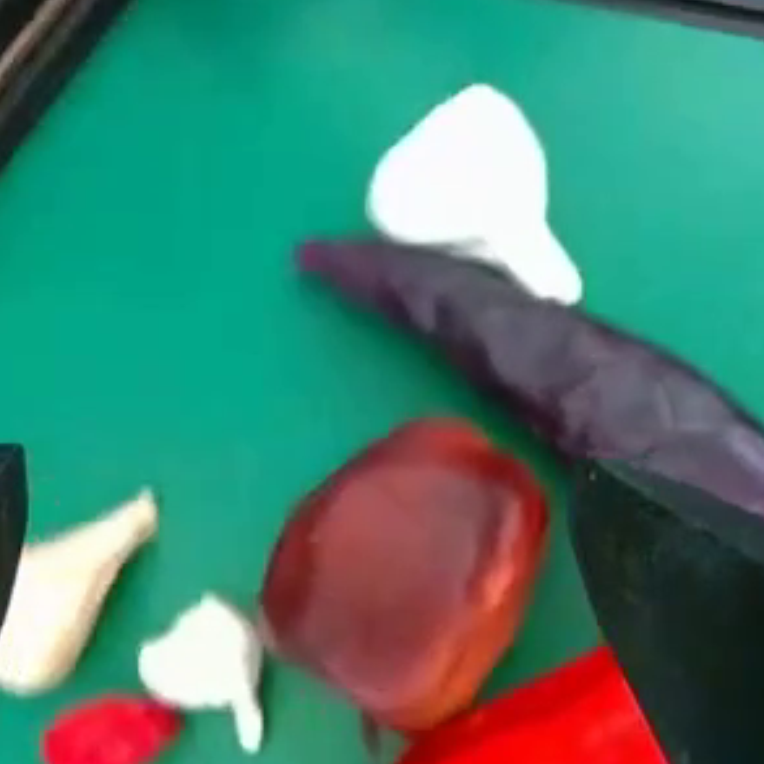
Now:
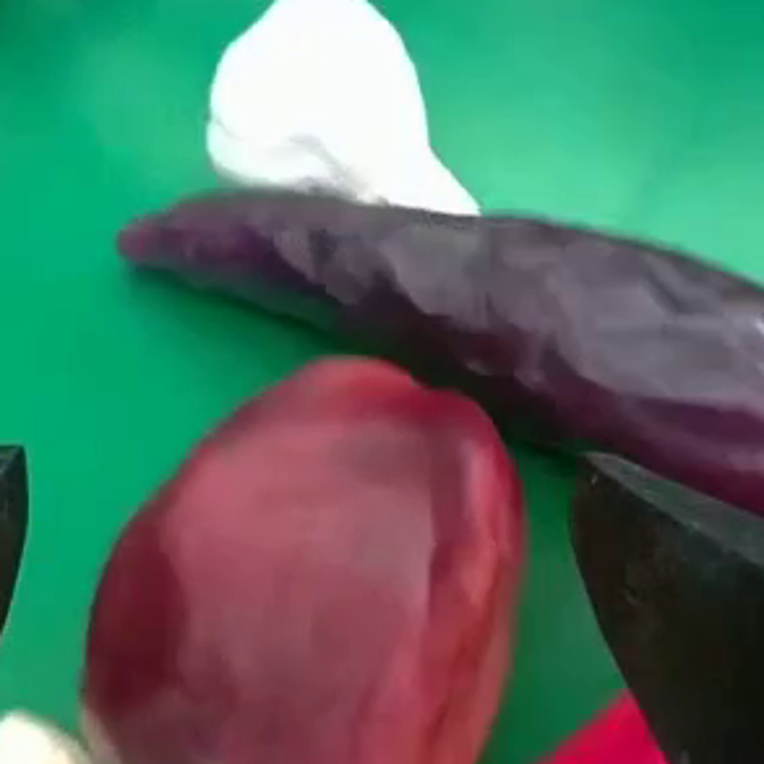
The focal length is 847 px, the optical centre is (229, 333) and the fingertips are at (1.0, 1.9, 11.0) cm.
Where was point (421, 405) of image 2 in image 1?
[482, 464]
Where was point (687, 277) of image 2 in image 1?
[691, 393]
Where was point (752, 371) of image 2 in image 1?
[716, 467]
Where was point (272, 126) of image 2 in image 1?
[416, 220]
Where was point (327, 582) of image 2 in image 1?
[404, 578]
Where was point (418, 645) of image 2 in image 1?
[453, 622]
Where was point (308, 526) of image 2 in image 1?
[399, 538]
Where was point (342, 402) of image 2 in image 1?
[433, 455]
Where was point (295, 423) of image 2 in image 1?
[401, 465]
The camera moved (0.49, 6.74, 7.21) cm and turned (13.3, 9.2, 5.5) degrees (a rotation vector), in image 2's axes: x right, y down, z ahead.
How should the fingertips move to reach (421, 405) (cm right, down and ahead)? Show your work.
Same point in image 1: (482, 464)
Lens distortion: small
Corrected for the turn = (482, 464) rotated by (-13.3, -9.2, -5.5) degrees = (371, 648)
Disparity in y = 648 - 405 = 243 px
Pixels from centre = 648 - 333 = 315 px
Depth = (focal length × move down - pixels from centre × move ahead) / disparity = (847 × 6.74 - 315 × 7.21) / 243 = (5708.78 - 2271.15) / 243 = 3437.63 / 243 = 14.1 cm
Right of the camera = (x - centre x) × depth / focal length = (421 - 229) × 14.1 / 847 = 3.2 cm
Down from the camera = (y - centre y) × depth / focal length = (405 - 333) × 14.1 / 847 = 1.2 cm
From the fingertips = (right, down, depth) - fingertips = (3.2, 1.2, 14.1) - (1.0, 1.9, 11.0) = (2.2, -0.7, 3.1) cm
Would closing now pinch that exact spot? no
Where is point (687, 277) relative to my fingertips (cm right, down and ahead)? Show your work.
Same point in image 1: (691, 393)
Lens distortion: small
Corrected for the turn = (691, 393) rotated by (-13.3, -9.2, -5.5) degrees = (553, 548)
Disparity in y = 548 - 277 = 271 px
Pixels from centre = 548 - 333 = 215 px
Depth = (focal length × move down - pixels from centre × move ahead) / disparity = (847 × 6.74 - 215 × 7.21) / 271 = (5708.78 - 1550.15) / 271 = 4158.63 / 271 = 15.3 cm
Right of the camera = (x - centre x) × depth / focal length = (687 - 229) × 15.3 / 847 = 8.3 cm
Down from the camera = (y - centre y) × depth / focal length = (277 - 333) × 15.3 / 847 = -1.0 cm
From the fingertips = (right, down, depth) - fingertips = (8.3, -1.0, 15.3) - (1.0, 1.9, 11.0) = (7.3, -2.9, 4.3) cm
Would closing now pinch that exact spot? no
